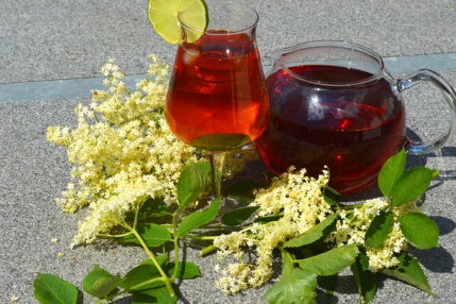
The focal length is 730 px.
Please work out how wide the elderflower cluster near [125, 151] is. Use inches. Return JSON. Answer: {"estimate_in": 6.2}
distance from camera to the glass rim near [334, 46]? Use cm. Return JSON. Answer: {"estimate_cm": 71.7}
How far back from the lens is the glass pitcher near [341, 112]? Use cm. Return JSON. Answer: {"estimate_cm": 66.1}
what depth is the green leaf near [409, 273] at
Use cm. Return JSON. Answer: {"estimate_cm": 61.3}
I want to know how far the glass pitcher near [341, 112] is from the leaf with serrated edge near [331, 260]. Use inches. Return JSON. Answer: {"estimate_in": 5.8}
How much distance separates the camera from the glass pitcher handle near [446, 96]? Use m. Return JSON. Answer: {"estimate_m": 0.675}
